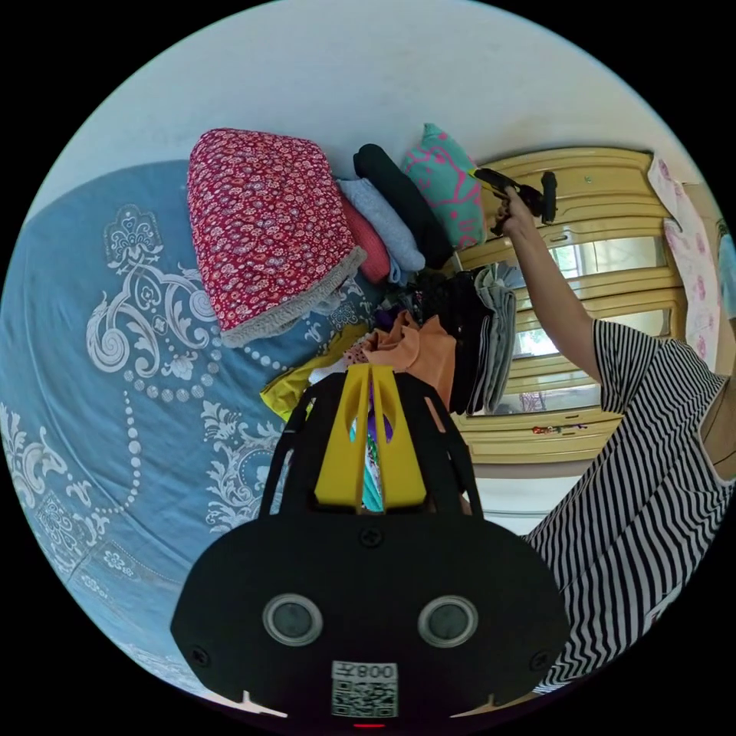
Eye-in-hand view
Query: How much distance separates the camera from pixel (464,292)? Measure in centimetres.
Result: I'd estimate 145.0 cm.
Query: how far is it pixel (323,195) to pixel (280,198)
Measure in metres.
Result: Roughly 0.250 m in a straight line.
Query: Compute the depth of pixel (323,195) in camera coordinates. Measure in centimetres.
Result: Roughly 76.9 cm from the viewpoint.
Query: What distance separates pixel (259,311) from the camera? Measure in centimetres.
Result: About 67.3 cm from the camera.
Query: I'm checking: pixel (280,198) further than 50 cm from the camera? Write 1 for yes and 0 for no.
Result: 1
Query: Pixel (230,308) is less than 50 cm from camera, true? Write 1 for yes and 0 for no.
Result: 0
